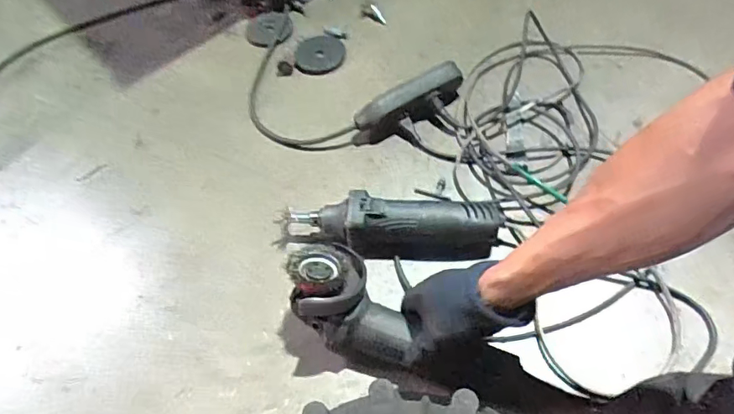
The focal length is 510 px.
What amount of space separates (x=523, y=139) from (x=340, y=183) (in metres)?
0.278

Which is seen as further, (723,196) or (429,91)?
(429,91)

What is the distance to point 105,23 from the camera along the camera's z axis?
0.972m

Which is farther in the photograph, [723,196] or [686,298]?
[686,298]

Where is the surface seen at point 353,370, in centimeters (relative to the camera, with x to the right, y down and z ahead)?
(-1.6, 19.2, 59.4)

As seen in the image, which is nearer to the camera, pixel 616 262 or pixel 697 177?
pixel 697 177

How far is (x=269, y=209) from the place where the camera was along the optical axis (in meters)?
0.742

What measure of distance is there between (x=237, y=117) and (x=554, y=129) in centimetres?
50.6

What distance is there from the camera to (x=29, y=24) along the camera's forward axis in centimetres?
113.1

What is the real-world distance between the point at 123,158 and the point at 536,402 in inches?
27.73

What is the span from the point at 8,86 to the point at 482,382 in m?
0.967

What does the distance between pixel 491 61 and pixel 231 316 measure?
0.578 m

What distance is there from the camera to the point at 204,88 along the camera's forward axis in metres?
0.897

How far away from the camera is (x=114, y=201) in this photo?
76.3cm

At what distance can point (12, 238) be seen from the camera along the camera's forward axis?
2.448 ft

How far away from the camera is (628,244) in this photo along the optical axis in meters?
0.370

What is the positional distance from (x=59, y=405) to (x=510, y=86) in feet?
2.469

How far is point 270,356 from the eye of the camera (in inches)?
24.18

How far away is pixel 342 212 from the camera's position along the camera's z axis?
2.183ft

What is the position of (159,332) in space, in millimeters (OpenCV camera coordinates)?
(-262, 159, 642)

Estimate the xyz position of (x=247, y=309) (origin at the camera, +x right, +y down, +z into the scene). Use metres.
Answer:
(-0.155, 0.132, 0.655)

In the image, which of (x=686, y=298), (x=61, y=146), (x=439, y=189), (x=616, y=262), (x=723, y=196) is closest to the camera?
(x=723, y=196)

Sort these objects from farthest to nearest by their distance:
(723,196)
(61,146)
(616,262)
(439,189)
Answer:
(61,146), (439,189), (616,262), (723,196)
